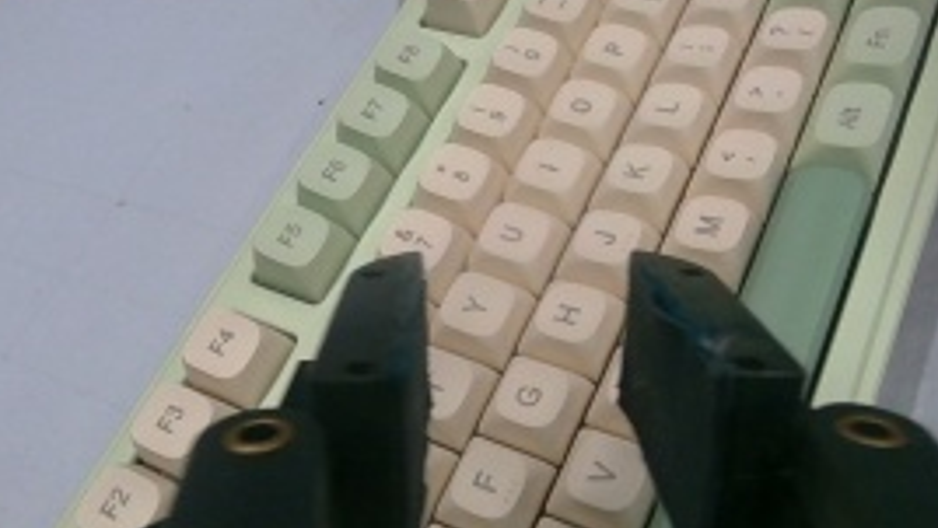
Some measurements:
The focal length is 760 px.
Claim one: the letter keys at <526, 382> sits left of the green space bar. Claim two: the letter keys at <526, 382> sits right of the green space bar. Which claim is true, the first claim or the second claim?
The first claim.

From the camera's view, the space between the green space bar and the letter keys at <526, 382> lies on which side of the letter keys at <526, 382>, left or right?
Right.

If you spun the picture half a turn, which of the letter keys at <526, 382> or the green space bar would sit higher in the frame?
The letter keys.

